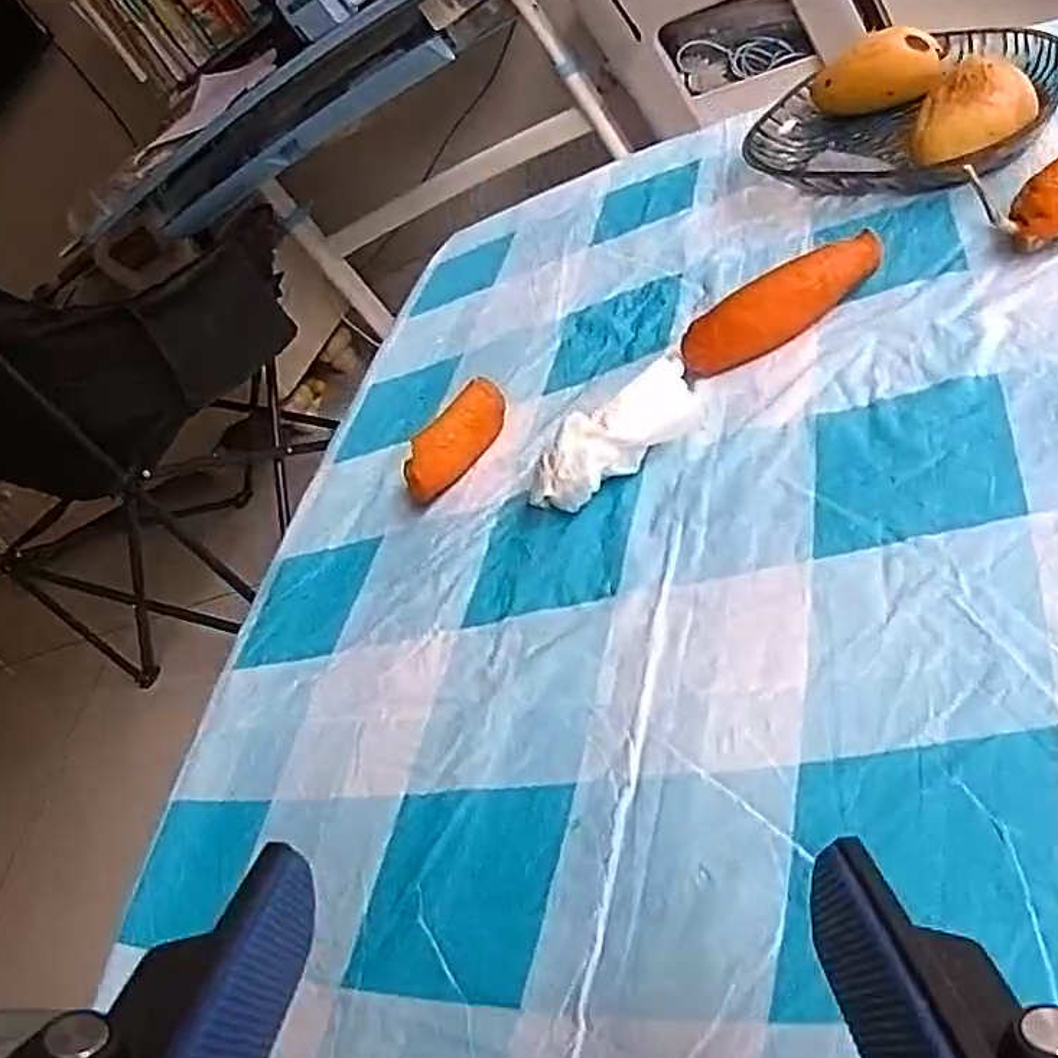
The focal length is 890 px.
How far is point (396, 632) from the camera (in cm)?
27.6
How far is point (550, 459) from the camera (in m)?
0.257
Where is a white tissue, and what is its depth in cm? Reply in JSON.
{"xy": [596, 446], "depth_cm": 25.1}
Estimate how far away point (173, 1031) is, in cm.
7.5
